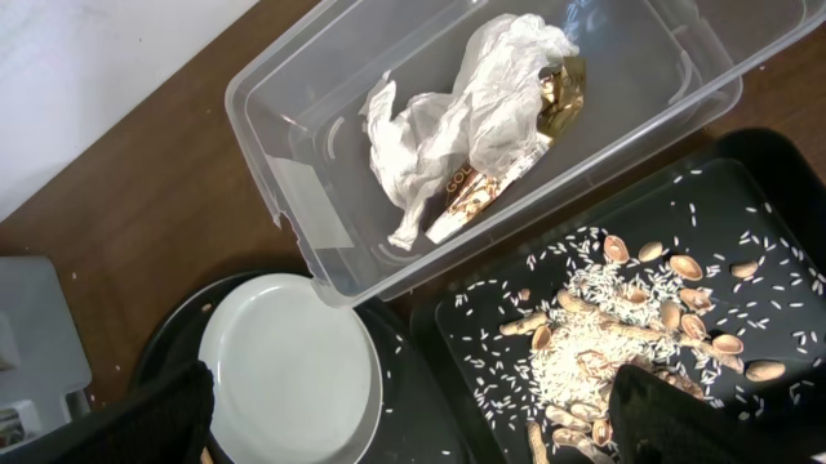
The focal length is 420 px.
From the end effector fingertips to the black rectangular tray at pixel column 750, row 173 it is 31.1 cm.
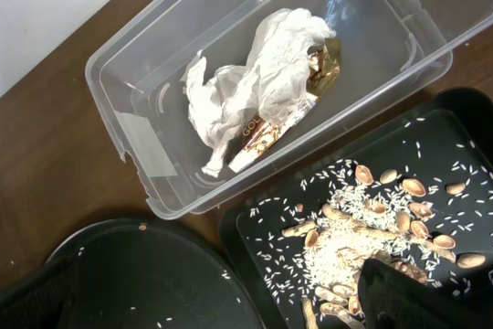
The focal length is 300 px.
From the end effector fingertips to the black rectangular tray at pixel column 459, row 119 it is 31.1 cm.
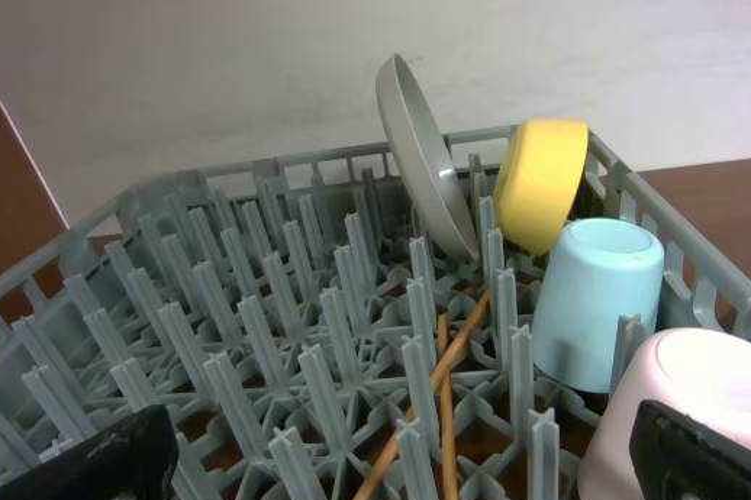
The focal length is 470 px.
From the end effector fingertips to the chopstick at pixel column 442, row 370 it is 20.6 cm.
